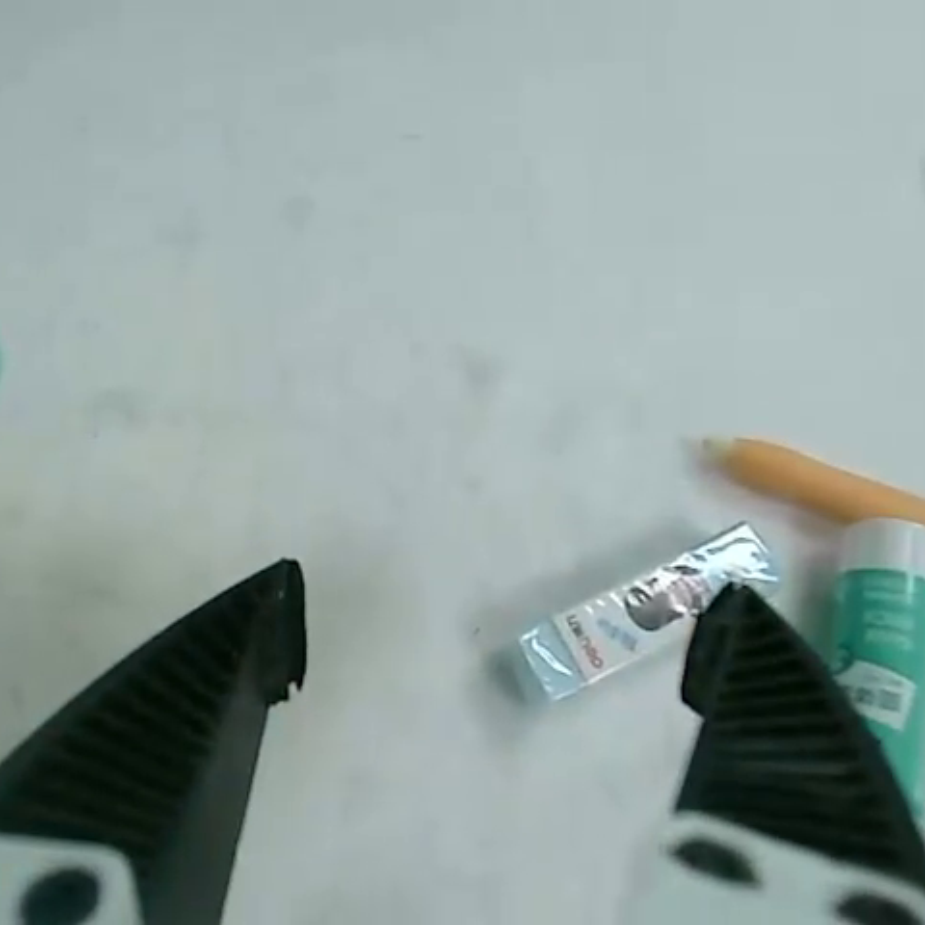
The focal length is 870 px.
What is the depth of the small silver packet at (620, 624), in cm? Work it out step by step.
Real size ~ 6.5 cm
Edge pixels: (522, 674), (768, 551)
Size in the image = sqrt((768 - 522)**2 + (674 - 551)**2) = 275 px
Distance from the camera = focal length * real size / size in the image = 870 * 6.5 / 275 = 20.6 cm
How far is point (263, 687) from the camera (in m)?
0.123
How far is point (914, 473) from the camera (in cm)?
21.7
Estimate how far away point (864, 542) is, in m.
0.197
